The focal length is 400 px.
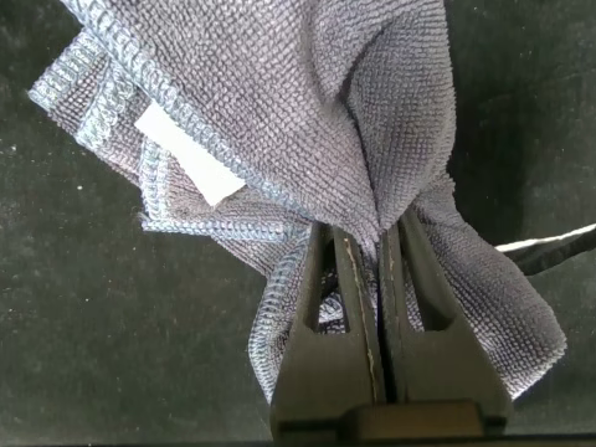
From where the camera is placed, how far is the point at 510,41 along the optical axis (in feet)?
0.357

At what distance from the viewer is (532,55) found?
11.0 cm

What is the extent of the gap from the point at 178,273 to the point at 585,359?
0.578 feet

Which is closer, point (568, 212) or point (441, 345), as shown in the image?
point (441, 345)

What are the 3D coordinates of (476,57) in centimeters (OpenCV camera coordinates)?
(5.1, -4.8, 11.1)

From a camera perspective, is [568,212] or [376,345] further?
[568,212]

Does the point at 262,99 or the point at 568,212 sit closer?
the point at 262,99

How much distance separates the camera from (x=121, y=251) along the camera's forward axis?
136mm

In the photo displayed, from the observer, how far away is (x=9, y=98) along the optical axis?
0.114m

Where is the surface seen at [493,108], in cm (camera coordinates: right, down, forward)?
(6.0, -3.5, 11.7)

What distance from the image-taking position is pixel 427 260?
9.0 cm

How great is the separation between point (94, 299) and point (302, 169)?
97mm

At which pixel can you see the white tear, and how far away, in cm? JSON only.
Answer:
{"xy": [553, 239], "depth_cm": 13.9}

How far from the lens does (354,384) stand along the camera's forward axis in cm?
7.0

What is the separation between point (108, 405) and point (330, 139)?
0.147 m

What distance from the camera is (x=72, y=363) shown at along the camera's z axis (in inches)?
6.20

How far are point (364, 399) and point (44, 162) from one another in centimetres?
11.2

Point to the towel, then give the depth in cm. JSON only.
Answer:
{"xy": [298, 112], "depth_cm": 8.8}

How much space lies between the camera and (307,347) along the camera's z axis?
0.077m
